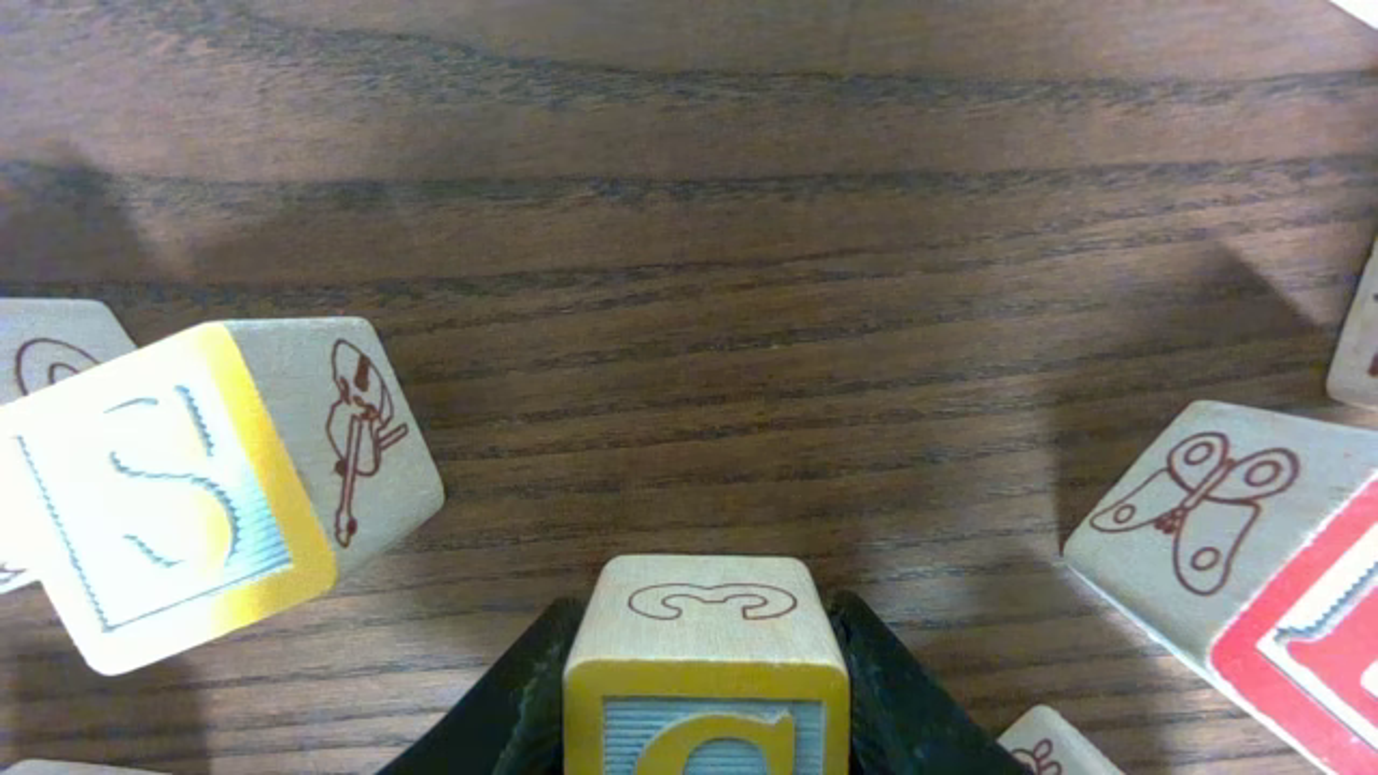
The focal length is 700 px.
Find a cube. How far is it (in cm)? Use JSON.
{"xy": [705, 670], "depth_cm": 7.4}
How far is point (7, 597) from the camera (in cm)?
10.4
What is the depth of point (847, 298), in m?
0.096
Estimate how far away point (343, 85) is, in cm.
9.5
